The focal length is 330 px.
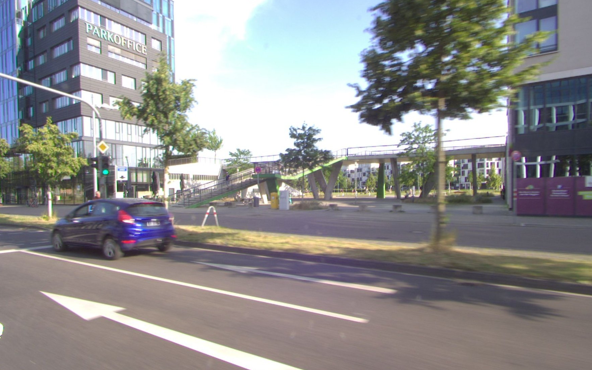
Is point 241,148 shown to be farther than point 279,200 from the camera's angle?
Yes

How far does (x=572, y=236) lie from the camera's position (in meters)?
11.9

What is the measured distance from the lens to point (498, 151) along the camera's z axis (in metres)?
39.0

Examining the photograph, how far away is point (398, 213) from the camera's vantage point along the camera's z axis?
852 inches

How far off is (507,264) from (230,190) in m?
31.0

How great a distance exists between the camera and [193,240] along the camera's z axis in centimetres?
1012

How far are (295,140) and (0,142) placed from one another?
2158 centimetres

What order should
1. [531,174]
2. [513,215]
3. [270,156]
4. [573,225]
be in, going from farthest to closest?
[270,156]
[513,215]
[531,174]
[573,225]

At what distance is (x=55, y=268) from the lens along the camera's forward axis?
6.94 metres

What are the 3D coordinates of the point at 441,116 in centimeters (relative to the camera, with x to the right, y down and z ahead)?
(338, -153, 776)

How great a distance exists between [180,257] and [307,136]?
20818mm

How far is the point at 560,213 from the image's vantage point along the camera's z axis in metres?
16.9

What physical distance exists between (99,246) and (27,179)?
183 feet

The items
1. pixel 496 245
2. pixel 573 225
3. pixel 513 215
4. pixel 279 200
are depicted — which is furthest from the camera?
pixel 279 200

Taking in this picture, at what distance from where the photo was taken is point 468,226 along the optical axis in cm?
1502

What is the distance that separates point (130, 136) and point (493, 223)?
47904 mm

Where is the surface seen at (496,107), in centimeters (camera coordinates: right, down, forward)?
(471, -174, 784)

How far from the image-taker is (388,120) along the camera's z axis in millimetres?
8847

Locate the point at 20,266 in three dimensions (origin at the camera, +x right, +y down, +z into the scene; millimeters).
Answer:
(-6017, 1706, 7148)

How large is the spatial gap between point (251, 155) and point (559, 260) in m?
47.4

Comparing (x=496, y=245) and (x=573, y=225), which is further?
(x=573, y=225)

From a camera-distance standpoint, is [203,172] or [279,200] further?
[203,172]

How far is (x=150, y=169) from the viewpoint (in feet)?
162
